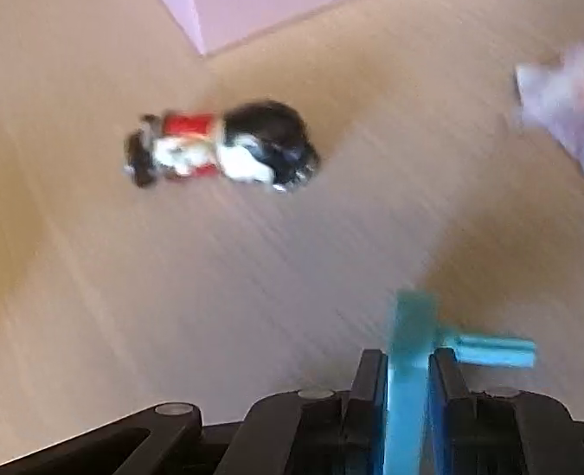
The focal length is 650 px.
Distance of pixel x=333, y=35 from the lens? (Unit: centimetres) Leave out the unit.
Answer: 29.7
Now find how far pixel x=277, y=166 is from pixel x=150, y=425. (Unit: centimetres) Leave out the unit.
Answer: 15.0
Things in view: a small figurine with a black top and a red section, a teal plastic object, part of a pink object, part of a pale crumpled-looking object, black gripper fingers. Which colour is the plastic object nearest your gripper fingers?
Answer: Teal
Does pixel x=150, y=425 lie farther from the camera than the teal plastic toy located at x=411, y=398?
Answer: No.
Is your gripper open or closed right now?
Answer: My gripper looks nearly closed, with its fingertips close together around part of an object.
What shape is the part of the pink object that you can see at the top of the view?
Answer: It has straight edges that meet at a corner, like the corner of a box.
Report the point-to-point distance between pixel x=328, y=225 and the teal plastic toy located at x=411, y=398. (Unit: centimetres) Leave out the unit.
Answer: 11.1
